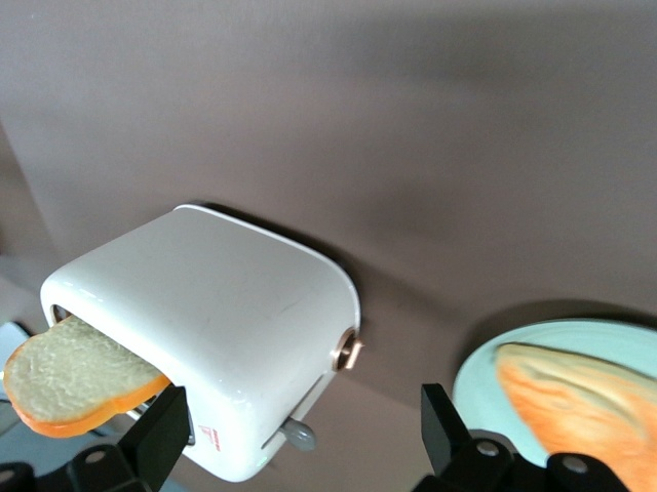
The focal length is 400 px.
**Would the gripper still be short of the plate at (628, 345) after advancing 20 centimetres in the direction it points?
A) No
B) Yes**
A) No

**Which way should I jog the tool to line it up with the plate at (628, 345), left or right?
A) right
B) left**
A) right

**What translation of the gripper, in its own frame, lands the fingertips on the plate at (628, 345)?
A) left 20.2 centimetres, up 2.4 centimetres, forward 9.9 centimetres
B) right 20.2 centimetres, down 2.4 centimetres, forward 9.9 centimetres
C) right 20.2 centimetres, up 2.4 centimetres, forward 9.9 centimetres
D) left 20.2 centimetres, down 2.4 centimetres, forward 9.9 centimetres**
B) right 20.2 centimetres, down 2.4 centimetres, forward 9.9 centimetres

